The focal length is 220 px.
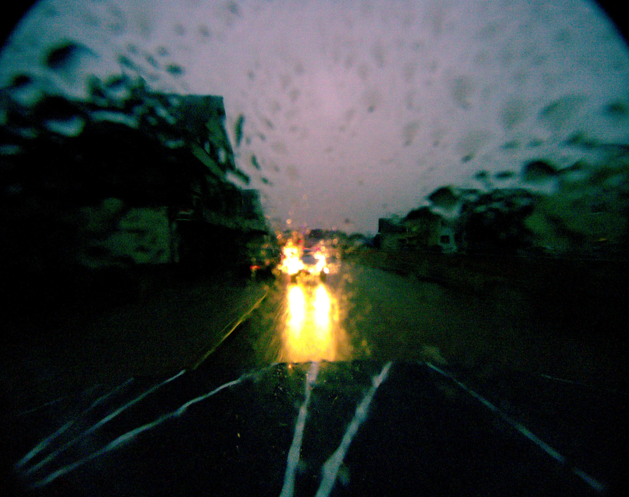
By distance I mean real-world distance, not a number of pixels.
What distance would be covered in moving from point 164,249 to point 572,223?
31.9 meters

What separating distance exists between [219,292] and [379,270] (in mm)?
9695

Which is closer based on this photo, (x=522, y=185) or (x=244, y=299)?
(x=244, y=299)

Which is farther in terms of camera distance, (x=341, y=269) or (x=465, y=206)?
(x=465, y=206)

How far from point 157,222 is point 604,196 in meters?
31.7

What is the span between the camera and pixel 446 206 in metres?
38.4

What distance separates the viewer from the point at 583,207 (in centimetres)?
1926

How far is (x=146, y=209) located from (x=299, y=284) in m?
7.68

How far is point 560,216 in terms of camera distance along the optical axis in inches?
826

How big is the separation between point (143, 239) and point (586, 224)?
32.5 metres

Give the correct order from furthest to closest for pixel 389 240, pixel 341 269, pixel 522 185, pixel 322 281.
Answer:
pixel 389 240 > pixel 522 185 > pixel 341 269 > pixel 322 281

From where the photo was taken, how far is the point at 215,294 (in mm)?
8094

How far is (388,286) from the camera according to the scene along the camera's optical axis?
8912 millimetres

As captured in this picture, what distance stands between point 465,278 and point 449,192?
34012 mm

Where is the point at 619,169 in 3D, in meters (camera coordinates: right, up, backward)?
(23.40, 6.27, -17.00)

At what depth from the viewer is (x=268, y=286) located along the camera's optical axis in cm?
999

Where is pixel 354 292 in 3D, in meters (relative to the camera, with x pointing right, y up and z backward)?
(1.40, -1.50, -8.02)

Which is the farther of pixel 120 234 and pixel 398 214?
pixel 398 214

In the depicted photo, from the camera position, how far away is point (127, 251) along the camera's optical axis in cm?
988

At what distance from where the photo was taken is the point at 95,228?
973 centimetres

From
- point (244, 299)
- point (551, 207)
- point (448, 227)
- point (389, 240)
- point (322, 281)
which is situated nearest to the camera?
point (244, 299)

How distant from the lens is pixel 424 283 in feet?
30.8

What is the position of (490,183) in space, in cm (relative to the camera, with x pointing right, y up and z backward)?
(2886, 1122, -3654)
